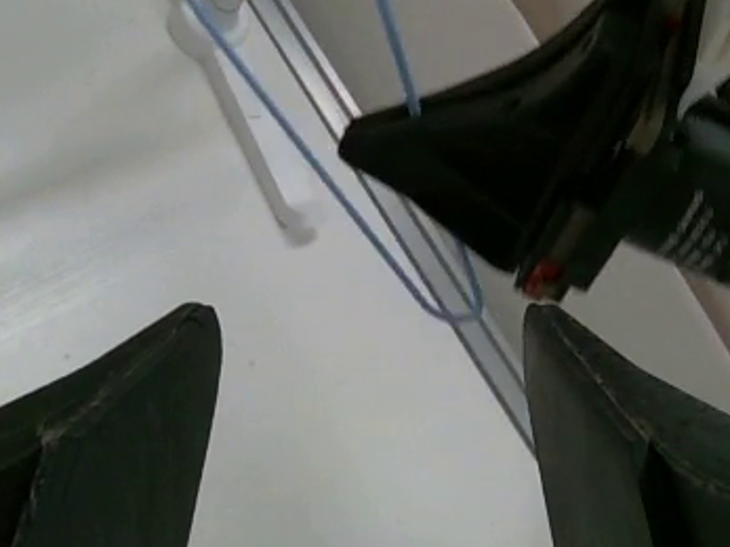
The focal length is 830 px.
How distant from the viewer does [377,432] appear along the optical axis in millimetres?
620

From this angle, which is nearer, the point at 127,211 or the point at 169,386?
the point at 169,386

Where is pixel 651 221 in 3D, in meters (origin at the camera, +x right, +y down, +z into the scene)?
(0.087, -0.016, 0.247)

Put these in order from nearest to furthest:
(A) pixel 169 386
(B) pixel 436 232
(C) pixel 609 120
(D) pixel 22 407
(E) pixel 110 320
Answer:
(D) pixel 22 407 < (A) pixel 169 386 < (C) pixel 609 120 < (E) pixel 110 320 < (B) pixel 436 232

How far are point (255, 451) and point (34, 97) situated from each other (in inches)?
11.10

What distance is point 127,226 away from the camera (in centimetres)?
56.6

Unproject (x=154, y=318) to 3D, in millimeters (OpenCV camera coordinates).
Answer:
(-139, 29, 555)

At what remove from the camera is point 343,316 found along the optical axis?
64.0 cm

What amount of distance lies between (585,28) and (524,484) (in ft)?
1.655

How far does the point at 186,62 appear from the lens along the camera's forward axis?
2.105 feet

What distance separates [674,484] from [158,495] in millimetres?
71

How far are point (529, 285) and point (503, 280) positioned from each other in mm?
459

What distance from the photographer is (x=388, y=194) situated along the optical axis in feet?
2.347

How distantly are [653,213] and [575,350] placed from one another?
146 millimetres

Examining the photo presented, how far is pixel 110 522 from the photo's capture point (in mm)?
96

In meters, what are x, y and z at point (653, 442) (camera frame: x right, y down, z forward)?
(0.029, 0.017, 0.082)

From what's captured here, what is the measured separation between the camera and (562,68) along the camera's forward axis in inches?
9.76

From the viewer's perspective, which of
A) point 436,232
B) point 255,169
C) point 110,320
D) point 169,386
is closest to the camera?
point 169,386

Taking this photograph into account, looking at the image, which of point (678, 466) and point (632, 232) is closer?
point (678, 466)

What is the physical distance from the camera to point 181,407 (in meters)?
0.125

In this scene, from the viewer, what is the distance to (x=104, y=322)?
0.535 metres

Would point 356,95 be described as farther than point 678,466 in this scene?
Yes

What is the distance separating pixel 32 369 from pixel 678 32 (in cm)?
41.7
